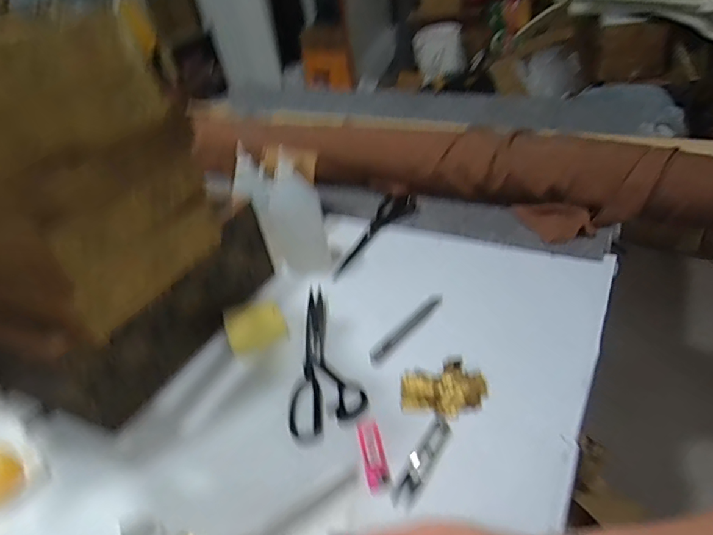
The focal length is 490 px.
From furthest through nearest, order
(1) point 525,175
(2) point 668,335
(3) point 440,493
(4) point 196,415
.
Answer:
(2) point 668,335
(1) point 525,175
(4) point 196,415
(3) point 440,493

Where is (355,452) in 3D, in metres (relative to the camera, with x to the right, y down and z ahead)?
(0.001, 0.197, 0.519)

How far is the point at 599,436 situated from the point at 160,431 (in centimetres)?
116.6

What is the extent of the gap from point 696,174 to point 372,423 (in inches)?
23.82

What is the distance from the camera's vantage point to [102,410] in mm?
583

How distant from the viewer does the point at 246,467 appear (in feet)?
1.75

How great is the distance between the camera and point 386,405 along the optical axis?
1.859 feet

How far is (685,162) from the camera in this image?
0.70 m

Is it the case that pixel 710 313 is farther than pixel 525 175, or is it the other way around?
pixel 710 313

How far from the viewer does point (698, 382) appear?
4.238 ft

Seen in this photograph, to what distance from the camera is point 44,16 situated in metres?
0.40

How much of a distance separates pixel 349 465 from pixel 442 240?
404mm

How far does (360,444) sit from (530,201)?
52.0cm

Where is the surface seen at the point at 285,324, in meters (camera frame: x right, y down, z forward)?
(-0.098, 0.080, 0.698)

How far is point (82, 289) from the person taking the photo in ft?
1.62

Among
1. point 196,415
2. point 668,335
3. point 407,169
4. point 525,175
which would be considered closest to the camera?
point 196,415

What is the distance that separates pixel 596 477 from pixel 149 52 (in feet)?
7.50

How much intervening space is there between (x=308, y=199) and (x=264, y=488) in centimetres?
41.3

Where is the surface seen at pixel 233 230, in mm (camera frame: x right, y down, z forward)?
(-171, -52, 704)

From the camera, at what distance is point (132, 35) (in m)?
2.12

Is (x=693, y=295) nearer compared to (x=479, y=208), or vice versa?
(x=479, y=208)

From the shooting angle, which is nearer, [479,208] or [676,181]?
[676,181]

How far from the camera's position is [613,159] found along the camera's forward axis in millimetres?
748
